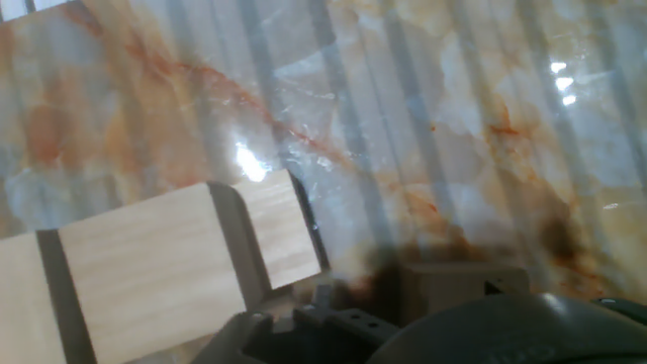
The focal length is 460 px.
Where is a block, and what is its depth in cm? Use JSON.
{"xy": [172, 268], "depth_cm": 18.0}
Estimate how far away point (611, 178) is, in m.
0.304
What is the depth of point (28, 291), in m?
0.175
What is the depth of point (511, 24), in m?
0.308
